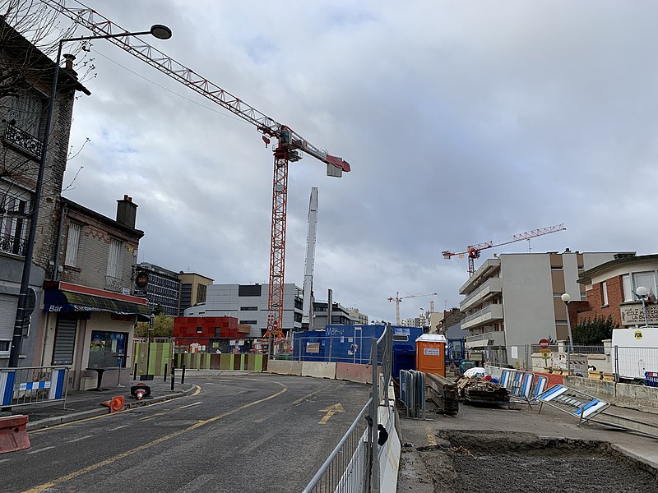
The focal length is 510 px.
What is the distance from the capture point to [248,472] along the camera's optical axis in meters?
7.52

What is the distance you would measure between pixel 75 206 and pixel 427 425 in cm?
1419

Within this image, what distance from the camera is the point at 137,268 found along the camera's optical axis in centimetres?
2314

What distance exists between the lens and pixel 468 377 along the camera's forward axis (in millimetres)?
21062

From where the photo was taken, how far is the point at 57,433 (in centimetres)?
1099

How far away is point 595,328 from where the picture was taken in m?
34.5

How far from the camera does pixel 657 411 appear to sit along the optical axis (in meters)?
16.3

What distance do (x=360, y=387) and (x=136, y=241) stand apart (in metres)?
12.1

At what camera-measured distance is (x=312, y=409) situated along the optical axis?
14.7 metres

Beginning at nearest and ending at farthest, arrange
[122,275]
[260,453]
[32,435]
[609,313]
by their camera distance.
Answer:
[260,453], [32,435], [122,275], [609,313]

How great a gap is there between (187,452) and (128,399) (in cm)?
885

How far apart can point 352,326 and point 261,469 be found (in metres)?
23.1

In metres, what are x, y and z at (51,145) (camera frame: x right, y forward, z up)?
(-9.51, 17.48, 3.48)

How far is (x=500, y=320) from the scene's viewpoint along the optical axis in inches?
2333

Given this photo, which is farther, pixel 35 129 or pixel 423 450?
pixel 35 129

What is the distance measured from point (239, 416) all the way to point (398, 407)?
14.3ft

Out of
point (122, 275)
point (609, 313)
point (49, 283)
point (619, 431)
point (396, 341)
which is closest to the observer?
point (619, 431)

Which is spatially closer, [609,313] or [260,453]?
[260,453]

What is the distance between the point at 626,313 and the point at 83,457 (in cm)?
3209

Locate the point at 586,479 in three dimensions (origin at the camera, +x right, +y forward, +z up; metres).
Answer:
(4.65, 9.20, -4.20)

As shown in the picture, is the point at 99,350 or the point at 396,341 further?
the point at 396,341

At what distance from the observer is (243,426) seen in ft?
37.7

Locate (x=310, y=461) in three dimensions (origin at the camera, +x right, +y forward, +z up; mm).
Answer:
(-299, 8242, -3475)
